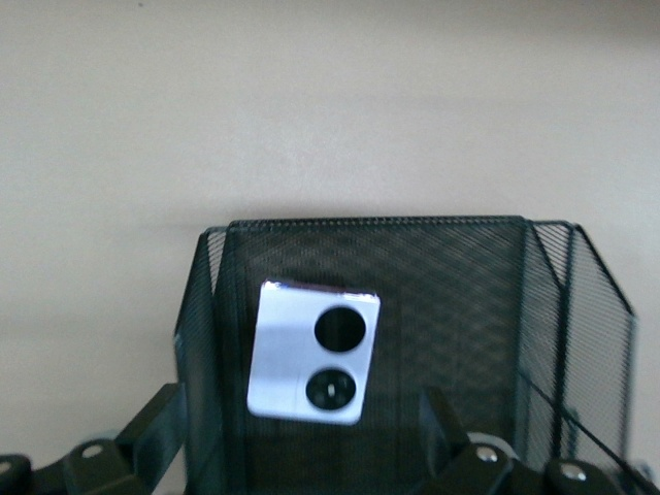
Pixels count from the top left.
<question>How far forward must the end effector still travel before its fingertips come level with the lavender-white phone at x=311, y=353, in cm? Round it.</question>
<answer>I'd say 8 centimetres.</answer>
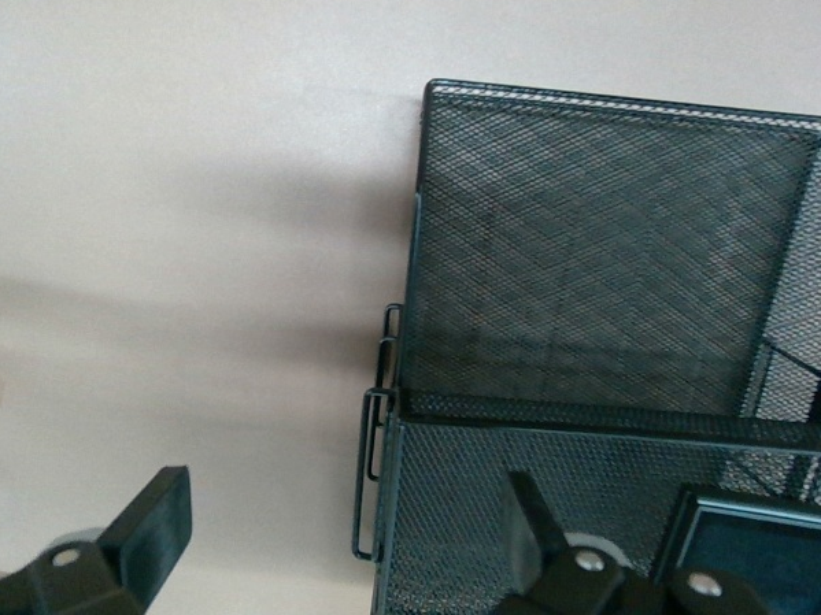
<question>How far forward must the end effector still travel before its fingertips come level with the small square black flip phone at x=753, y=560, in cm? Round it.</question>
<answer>I'd say 6 centimetres.</answer>
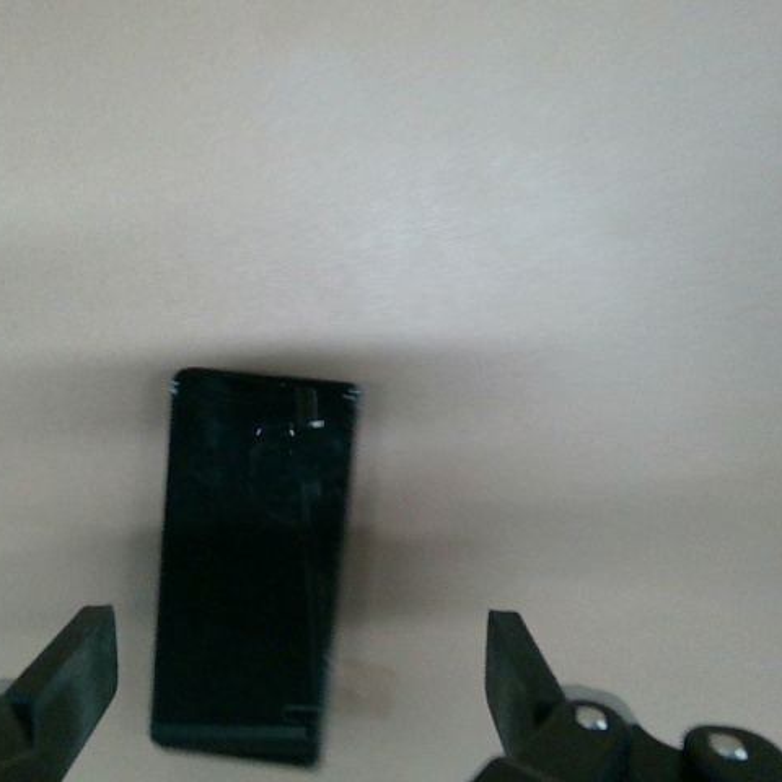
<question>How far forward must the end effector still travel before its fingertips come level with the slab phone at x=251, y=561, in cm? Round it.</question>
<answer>I'd say 8 centimetres.</answer>
